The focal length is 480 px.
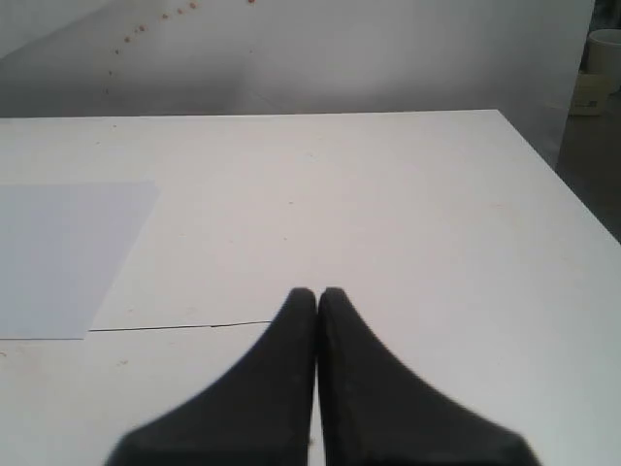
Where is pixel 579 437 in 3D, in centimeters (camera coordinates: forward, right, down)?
(27.5, 15.4, 12.9)

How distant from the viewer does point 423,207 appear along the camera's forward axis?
475 mm

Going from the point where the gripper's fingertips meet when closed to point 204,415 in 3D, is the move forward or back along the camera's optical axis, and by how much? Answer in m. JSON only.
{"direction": "back", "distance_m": 0.058}

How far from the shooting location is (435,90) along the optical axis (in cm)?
69.6

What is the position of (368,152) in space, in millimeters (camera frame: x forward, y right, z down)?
(576, 71, -71)

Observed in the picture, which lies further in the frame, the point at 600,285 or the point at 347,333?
the point at 600,285

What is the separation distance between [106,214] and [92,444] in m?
0.245

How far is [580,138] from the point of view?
1786 millimetres

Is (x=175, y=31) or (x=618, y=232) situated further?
(x=618, y=232)

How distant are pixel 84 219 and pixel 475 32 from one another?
1.769 feet

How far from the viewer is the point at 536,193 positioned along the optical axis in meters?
0.495

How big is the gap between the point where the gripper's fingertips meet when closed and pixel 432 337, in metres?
0.241

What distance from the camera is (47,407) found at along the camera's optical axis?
29.5cm

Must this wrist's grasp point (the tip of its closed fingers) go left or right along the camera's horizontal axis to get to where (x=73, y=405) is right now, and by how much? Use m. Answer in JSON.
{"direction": "left", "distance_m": 0.146}

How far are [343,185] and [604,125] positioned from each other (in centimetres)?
179.5

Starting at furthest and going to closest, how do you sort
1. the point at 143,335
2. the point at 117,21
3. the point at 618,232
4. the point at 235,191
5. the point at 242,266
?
the point at 618,232 > the point at 117,21 > the point at 235,191 > the point at 242,266 > the point at 143,335

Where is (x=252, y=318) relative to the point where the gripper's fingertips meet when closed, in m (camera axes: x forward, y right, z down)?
(0.233, -0.043, 0.046)

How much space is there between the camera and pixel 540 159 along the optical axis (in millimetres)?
556

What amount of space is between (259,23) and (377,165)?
0.887 ft

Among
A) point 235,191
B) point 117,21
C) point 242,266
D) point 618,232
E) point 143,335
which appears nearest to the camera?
point 143,335

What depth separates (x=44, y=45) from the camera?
679 millimetres

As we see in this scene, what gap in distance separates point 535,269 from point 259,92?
1.513 feet

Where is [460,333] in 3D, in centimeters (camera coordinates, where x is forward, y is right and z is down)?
(34.1, 10.7, 8.6)

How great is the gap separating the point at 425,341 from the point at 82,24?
61.6 cm

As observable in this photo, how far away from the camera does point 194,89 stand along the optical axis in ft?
2.318

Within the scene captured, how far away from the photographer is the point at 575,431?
0.913 feet

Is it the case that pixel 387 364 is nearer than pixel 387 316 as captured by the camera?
Yes
